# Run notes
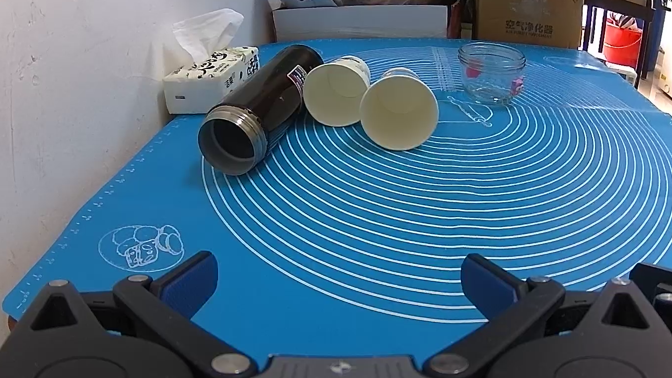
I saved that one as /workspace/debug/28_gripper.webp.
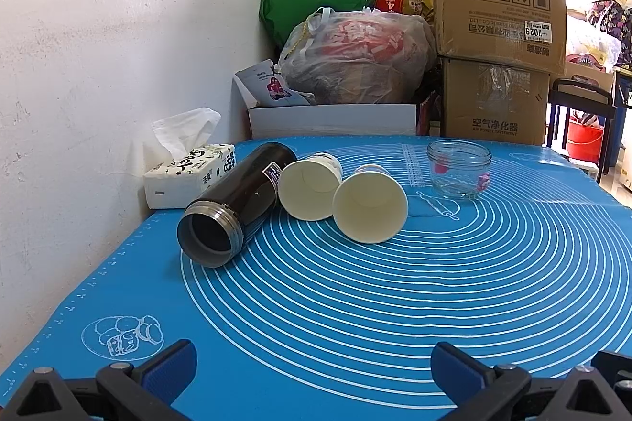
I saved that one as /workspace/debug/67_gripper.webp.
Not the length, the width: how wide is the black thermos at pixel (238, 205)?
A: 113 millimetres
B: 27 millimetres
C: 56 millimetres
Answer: C
